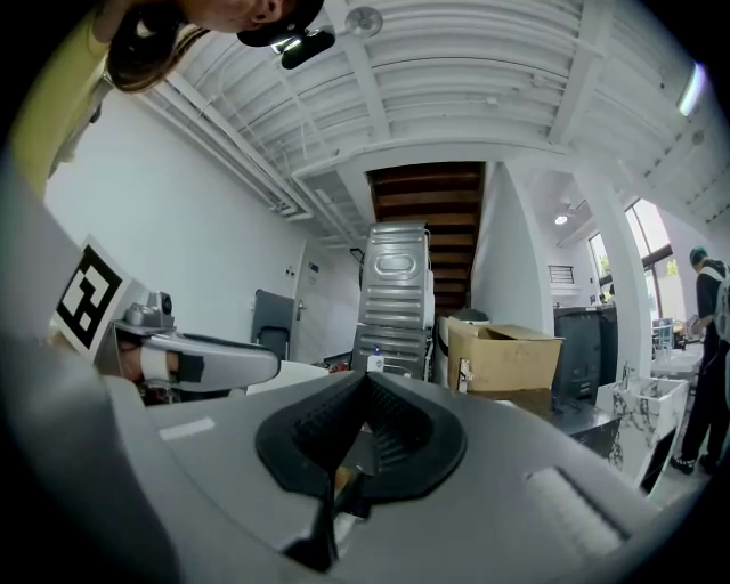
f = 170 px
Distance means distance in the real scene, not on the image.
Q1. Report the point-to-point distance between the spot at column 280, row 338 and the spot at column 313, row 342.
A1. 103 cm

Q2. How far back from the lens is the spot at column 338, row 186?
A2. 209 cm

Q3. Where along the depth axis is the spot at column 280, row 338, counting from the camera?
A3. 201 cm

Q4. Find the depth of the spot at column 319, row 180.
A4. 198 cm

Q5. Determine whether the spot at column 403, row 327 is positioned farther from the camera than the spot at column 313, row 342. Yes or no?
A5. no

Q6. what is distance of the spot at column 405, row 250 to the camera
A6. 125 cm

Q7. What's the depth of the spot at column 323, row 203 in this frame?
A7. 202 cm

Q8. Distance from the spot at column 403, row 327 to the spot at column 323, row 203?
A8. 180 cm

